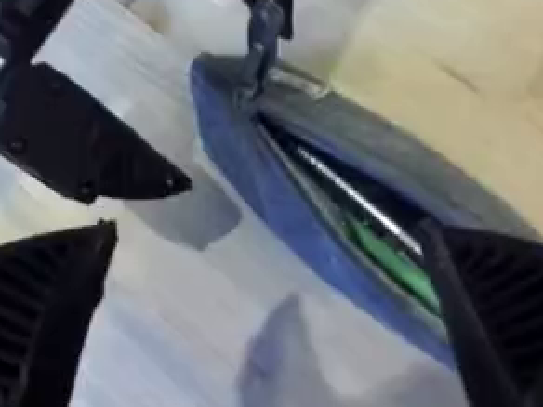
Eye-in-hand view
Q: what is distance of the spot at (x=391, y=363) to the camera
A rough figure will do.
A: 0.39 m from the camera.
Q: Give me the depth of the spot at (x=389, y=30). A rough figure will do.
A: The camera is 0.43 m from the spot at (x=389, y=30).
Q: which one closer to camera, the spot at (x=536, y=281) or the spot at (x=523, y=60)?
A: That's the spot at (x=536, y=281).
